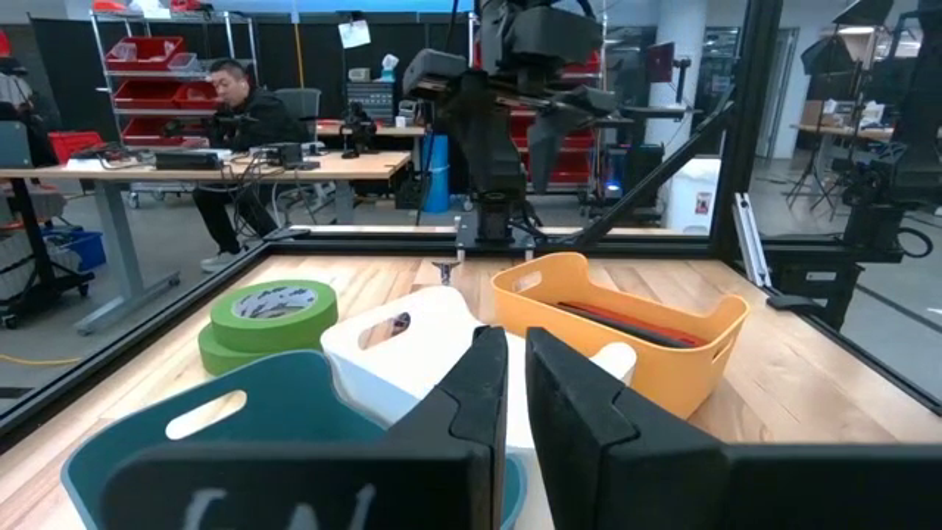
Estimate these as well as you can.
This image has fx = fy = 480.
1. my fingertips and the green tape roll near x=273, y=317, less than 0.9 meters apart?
Yes.
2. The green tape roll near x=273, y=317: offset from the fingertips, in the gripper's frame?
0.203 meters left / 0.141 meters down / 0.311 meters forward.
